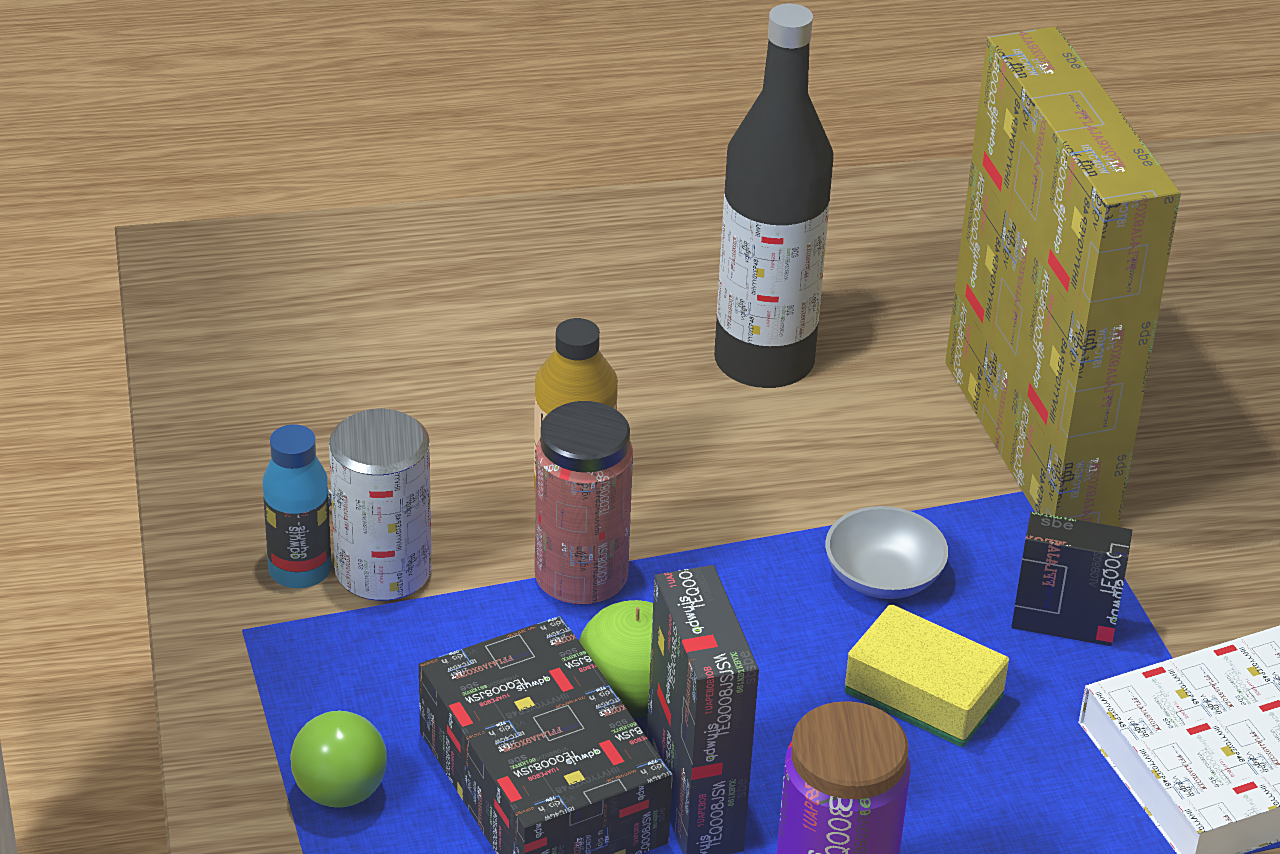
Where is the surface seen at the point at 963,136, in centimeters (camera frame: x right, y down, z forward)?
(40.8, -36.7, 375.0)

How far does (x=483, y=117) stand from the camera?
3747 mm

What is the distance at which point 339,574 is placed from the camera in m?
2.02

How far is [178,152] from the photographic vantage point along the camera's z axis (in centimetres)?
366.8

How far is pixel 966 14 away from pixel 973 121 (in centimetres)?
25.1

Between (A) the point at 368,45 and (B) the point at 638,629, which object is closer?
(B) the point at 638,629

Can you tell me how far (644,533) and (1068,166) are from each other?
0.39 metres

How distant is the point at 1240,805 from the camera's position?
185.3 cm

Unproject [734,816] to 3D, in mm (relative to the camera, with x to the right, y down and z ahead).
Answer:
(58, 240, 1832)

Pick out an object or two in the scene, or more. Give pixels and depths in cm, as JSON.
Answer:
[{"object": "box", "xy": [702, 708], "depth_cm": 176.1}, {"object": "bottle", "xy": [296, 509], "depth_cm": 197.9}]

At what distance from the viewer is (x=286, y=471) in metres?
1.97

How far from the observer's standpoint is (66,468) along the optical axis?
10.552ft

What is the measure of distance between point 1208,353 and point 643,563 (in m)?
0.50

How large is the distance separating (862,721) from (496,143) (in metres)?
2.06

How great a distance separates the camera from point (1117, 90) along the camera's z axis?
3.84m

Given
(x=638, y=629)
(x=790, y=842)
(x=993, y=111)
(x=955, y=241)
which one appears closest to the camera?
(x=790, y=842)

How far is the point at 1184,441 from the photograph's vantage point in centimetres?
217.5

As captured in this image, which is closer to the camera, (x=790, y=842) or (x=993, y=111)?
(x=790, y=842)
